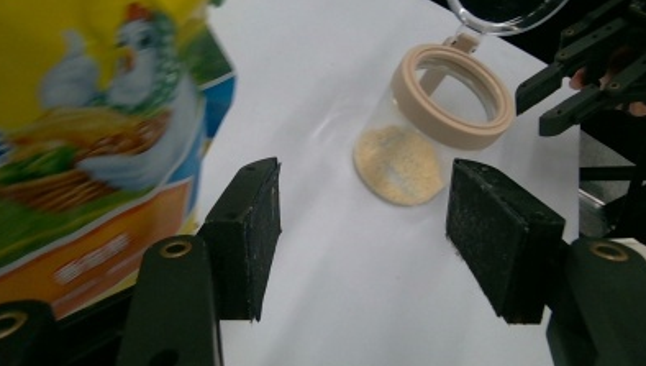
[INFO] measured depth of the spot at (541, 161): 14.1 inches
[INFO] the spot at (256, 38) camera range: 13.2 inches
[INFO] depth separation the spot at (187, 163) to the spot at (605, 202): 49.3 inches
